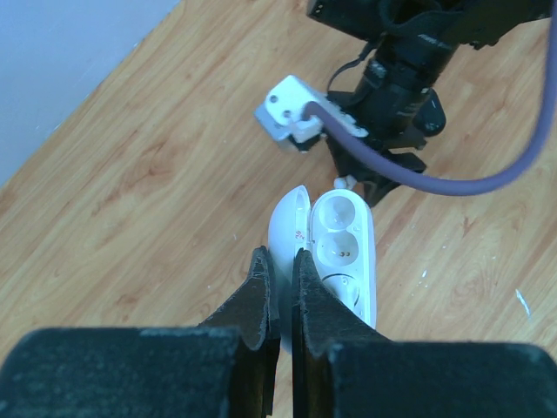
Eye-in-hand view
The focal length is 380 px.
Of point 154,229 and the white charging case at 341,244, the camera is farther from point 154,229.
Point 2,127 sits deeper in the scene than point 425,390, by 0.427 metres.
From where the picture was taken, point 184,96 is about 0.510 metres away.
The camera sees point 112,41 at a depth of 0.507 metres.
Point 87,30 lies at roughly 0.471 metres from the camera.
